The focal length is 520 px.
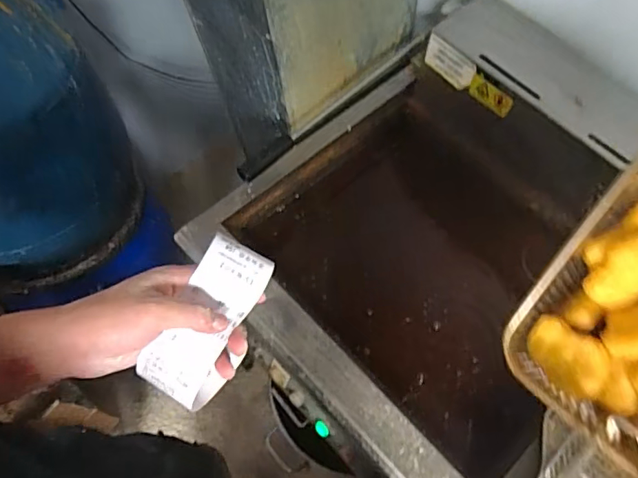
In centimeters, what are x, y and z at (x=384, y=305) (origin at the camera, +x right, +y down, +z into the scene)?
(10.1, 10.2, 79.4)

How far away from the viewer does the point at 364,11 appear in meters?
0.76

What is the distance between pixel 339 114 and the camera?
2.823 ft

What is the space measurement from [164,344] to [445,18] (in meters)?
0.65

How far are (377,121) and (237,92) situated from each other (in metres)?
0.25

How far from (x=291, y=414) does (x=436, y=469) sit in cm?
54.6

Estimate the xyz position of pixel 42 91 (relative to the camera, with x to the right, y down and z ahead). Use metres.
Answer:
(-0.354, -0.188, 0.663)

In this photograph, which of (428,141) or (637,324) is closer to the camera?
(637,324)

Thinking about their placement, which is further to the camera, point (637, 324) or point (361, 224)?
point (361, 224)

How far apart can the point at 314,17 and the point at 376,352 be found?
1.569 ft

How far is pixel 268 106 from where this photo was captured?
82.5 centimetres

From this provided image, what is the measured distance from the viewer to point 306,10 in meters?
0.67

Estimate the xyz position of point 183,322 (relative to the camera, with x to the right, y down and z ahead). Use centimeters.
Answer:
(-9.8, 6.1, 37.6)

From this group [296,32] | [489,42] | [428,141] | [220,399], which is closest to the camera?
[296,32]

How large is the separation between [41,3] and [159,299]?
50.8cm

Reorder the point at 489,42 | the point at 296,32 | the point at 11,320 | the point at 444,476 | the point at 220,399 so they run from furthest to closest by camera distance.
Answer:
the point at 220,399
the point at 489,42
the point at 296,32
the point at 444,476
the point at 11,320

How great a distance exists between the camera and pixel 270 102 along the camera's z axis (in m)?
0.81

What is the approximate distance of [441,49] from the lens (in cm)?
77.8

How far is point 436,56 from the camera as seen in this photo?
2.592ft

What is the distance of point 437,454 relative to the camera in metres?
0.62

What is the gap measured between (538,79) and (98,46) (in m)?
0.92

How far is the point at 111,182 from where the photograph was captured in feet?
2.85

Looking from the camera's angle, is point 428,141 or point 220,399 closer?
point 428,141
